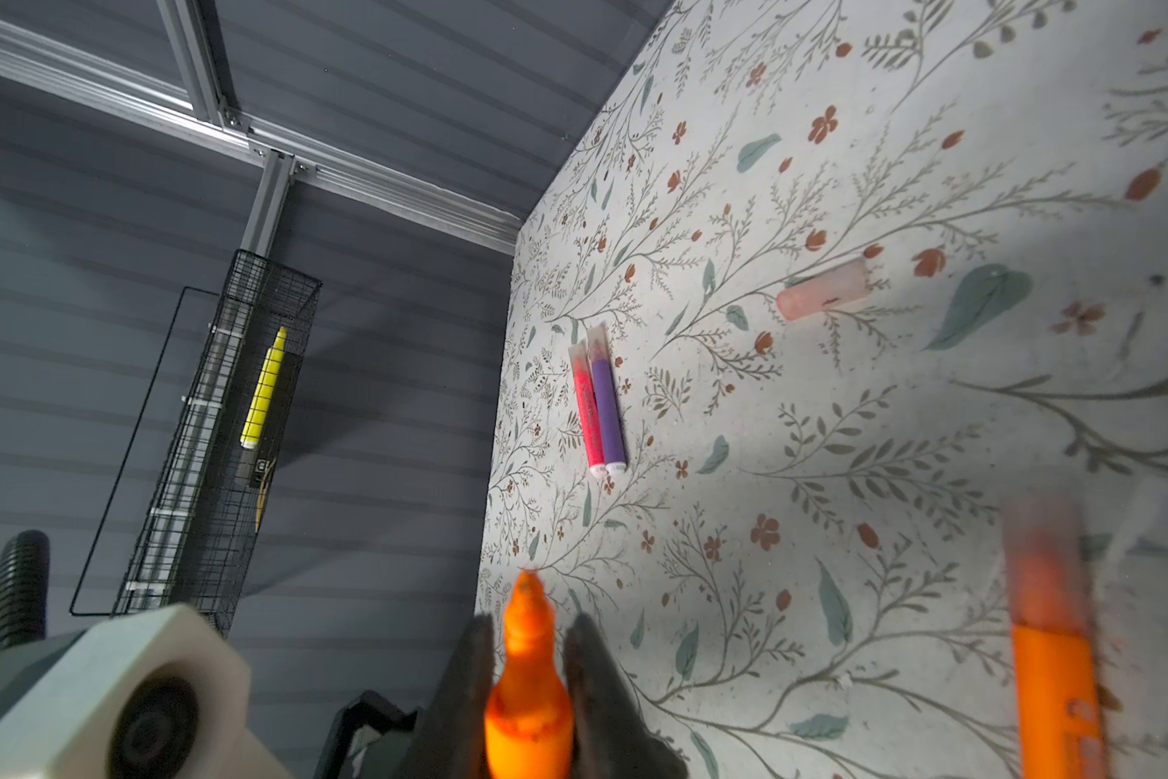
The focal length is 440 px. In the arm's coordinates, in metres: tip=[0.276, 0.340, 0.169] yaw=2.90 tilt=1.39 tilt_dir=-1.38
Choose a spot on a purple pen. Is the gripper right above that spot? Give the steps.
Purple pen: pixel (597, 337)
Going straight down, the gripper lands at: (959, 671)
Gap right in the picture ≈ -0.151 m
Gap up in the picture ≈ 0.261 m
Picture right, in the arm's axes = (cos(yaw), sin(yaw)) = (cos(2.90), sin(2.90)) = (-0.971, 0.239)
Picture up, in the arm's axes = (-sin(yaw), cos(yaw)) = (-0.239, -0.971)
Move = gap right * picture right + gap up * picture up = -0.151 * (-0.971, 0.239) + 0.261 * (-0.239, -0.971) = (0.084, -0.290) m
Target = tip + move = (0.276, 0.340) + (0.084, -0.290) = (0.360, 0.050) m
Distance to move = sqrt(0.084^2 + (-0.290)^2) = 0.302 m
Lined up (within 0.02 m)? 0.302 >= 0.02, so no
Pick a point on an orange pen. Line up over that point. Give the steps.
Orange pen: pixel (531, 708)
Going straight down, the gripper lands at: (959, 671)
Gap right in the picture ≈ 0.020 m, after correcting for the viewing angle (in raw pixels, the point is left of the landing spot)
Gap up in the picture ≈ -0.011 m
Picture right, in the arm's axes = (cos(yaw), sin(yaw)) = (cos(2.90), sin(2.90)) = (-0.971, 0.239)
Picture up, in the arm's axes = (-sin(yaw), cos(yaw)) = (-0.239, -0.971)
Move = gap right * picture right + gap up * picture up = 0.020 * (-0.971, 0.239) + (-0.011) * (-0.239, -0.971) = (-0.017, 0.015) m
Target = tip + move = (0.276, 0.340) + (-0.017, 0.015) = (0.259, 0.355) m
Distance to move = sqrt((-0.017)^2 + 0.015^2) = 0.023 m
Lined up before moving (within 0.02 m)? 0.023 >= 0.02, so no
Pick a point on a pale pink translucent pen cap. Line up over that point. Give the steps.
Pale pink translucent pen cap: pixel (835, 287)
Going straight down, the gripper lands at: (959, 671)
Gap right in the picture ≈ 0.031 m, after correcting for the viewing angle (in raw pixels, the point is left of the landing spot)
Gap up in the picture ≈ 0.135 m
Picture right, in the arm's axes = (cos(yaw), sin(yaw)) = (cos(2.90), sin(2.90)) = (-0.971, 0.239)
Picture up, in the arm's axes = (-sin(yaw), cos(yaw)) = (-0.239, -0.971)
Move = gap right * picture right + gap up * picture up = 0.031 * (-0.971, 0.239) + 0.135 * (-0.239, -0.971) = (-0.062, -0.124) m
Target = tip + move = (0.276, 0.340) + (-0.062, -0.124) = (0.214, 0.216) m
Distance to move = sqrt((-0.062)^2 + (-0.124)^2) = 0.139 m
Lined up before moving (within 0.02 m)? 0.139 >= 0.02, so no
